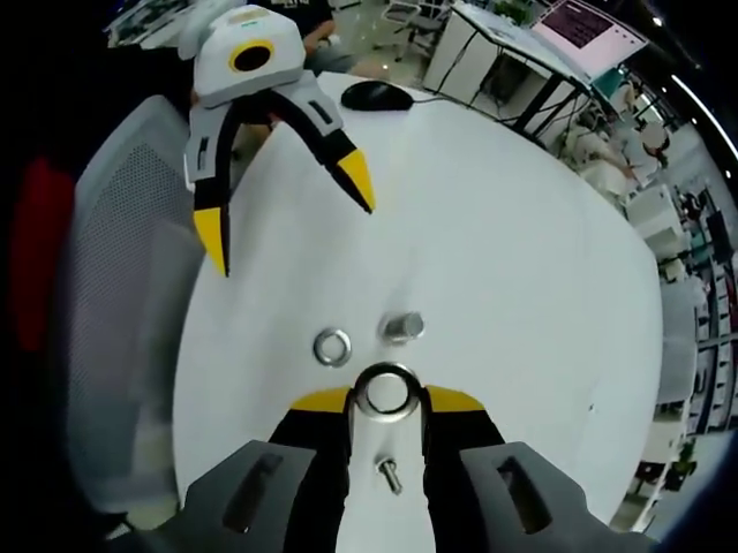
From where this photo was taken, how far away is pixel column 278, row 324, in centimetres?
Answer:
Roughly 21.3 cm from the viewpoint.
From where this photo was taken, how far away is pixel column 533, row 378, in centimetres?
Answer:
Roughly 24.4 cm from the viewpoint.
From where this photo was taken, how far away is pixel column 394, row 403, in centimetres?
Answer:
Roughly 21.3 cm from the viewpoint.
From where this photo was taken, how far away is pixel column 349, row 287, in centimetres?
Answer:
Roughly 23.3 cm from the viewpoint.
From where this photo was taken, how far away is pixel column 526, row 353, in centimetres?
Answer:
Roughly 25.0 cm from the viewpoint.
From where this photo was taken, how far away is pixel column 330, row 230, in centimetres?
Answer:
Roughly 24.3 cm from the viewpoint.
